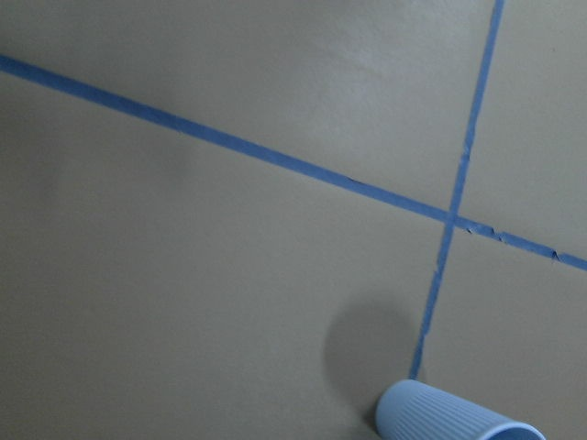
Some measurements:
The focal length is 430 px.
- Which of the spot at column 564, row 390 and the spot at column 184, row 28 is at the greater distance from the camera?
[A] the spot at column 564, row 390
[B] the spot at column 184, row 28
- [A] the spot at column 564, row 390
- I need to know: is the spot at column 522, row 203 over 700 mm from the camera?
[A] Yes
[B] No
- [B] No
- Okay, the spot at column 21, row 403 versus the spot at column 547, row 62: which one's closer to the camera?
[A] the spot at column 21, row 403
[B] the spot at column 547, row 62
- [A] the spot at column 21, row 403
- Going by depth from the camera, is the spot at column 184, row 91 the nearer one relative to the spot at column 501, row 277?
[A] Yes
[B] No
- [A] Yes
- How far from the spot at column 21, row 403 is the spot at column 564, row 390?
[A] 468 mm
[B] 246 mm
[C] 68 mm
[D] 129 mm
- [A] 468 mm
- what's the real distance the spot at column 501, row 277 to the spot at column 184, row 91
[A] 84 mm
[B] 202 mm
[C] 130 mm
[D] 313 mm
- [D] 313 mm
